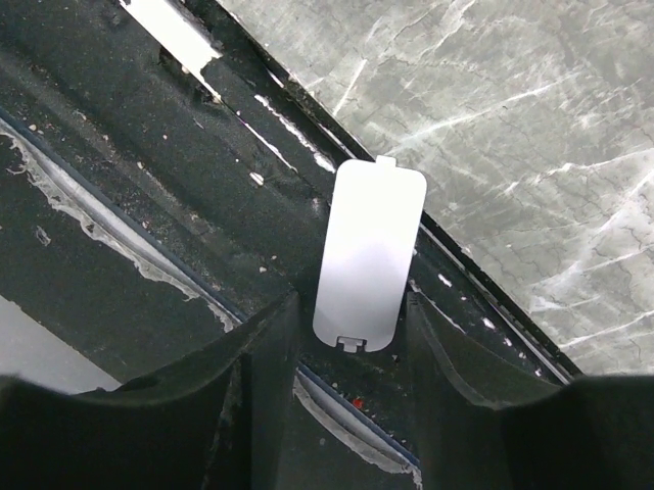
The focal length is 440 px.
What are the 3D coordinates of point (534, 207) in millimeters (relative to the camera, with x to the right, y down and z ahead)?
(64, -11, 131)

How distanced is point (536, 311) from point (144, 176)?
13.5cm

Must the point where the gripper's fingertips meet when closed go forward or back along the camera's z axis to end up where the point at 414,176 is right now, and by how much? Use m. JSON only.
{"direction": "back", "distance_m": 0.019}

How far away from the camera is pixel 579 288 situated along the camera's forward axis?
0.138m

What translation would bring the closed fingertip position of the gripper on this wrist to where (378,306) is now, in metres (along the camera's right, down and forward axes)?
(0.009, 0.002, -0.005)

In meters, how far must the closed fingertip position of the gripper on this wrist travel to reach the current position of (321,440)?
0.061

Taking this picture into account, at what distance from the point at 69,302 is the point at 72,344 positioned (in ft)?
0.059

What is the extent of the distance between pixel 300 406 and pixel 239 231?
6.9 centimetres

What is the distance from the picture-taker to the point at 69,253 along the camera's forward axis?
0.508ft

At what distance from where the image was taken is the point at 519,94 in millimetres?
120

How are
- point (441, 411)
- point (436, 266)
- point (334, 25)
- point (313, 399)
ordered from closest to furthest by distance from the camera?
point (441, 411) < point (334, 25) < point (436, 266) < point (313, 399)

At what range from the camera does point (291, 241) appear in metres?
0.146

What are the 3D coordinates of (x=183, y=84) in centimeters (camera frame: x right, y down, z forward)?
(-4.2, -4.7, 13.3)

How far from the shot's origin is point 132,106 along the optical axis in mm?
138

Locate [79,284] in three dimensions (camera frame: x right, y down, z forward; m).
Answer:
(-0.084, 0.013, 0.159)

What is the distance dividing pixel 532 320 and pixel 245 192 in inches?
4.09

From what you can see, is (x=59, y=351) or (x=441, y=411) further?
(x=59, y=351)

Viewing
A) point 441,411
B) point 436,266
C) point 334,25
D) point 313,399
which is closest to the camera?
point 441,411

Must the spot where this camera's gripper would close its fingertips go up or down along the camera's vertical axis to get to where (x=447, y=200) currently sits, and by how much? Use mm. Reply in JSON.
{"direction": "up", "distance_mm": 32}

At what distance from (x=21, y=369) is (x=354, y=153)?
151mm

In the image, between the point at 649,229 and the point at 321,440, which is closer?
the point at 649,229

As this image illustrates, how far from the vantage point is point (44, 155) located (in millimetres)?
145

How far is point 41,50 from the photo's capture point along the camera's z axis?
0.444 feet

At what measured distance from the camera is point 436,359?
0.085 m

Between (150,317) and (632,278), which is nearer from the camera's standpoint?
(632,278)

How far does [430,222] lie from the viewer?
13.8cm

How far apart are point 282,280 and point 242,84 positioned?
0.063 meters
